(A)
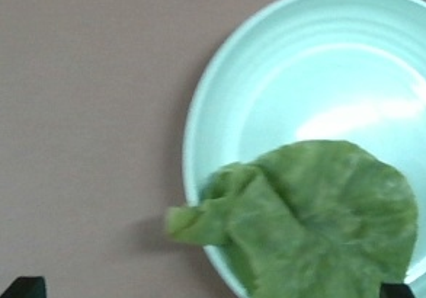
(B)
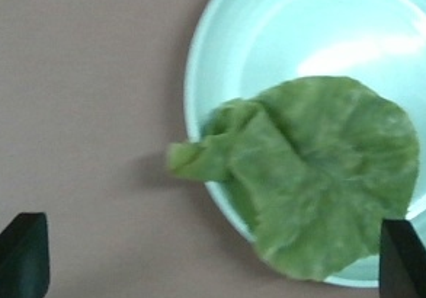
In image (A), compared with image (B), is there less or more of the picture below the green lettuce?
less

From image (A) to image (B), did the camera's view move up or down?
down

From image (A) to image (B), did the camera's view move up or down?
down

